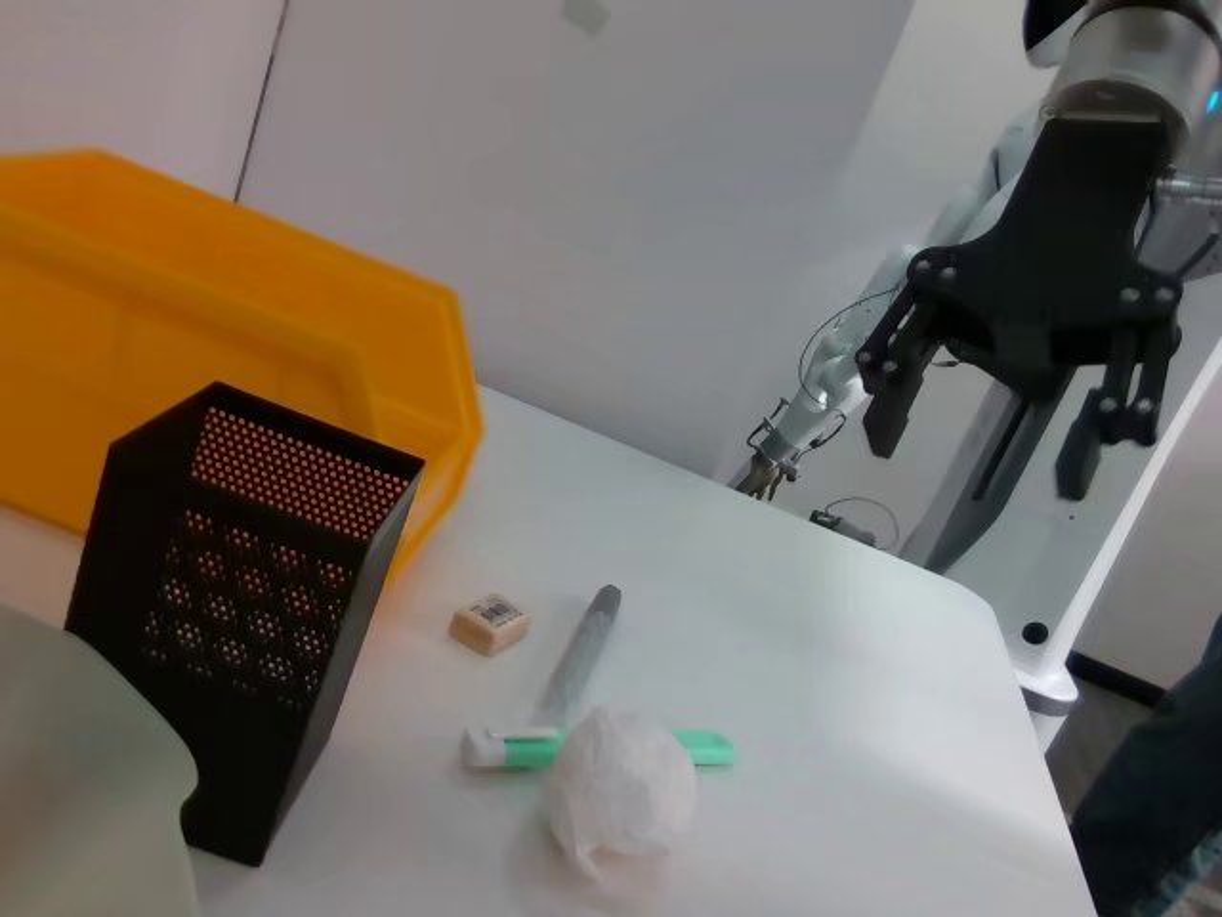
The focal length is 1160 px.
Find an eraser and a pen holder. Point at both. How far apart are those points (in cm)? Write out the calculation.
Eraser: pixel (493, 621), depth ≈ 49.8 cm
Pen holder: pixel (249, 520), depth ≈ 30.6 cm
Difference across the image ≈ 7.1 cm
Depth difference = 49.8 - 30.6 = 19.2 cm
Distance = sqrt(difference across the image^2 + depth difference^2) = sqrt(7.1^2 + 19.2^2) = 20.5 cm
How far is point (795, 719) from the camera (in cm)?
54.1
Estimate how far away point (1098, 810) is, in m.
1.439
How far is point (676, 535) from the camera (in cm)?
70.2
